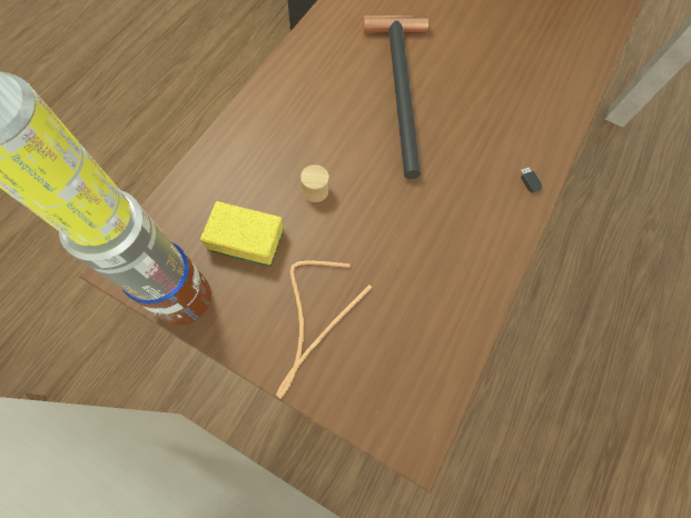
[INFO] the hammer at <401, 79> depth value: 68.8 centimetres
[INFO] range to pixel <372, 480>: 123.4 centimetres
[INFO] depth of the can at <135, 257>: 36.6 centimetres
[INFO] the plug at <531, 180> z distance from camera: 64.7 centimetres
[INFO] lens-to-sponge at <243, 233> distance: 56.4 centimetres
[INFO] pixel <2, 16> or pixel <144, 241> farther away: Pixel <2, 16>
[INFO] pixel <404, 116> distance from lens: 66.2 centimetres
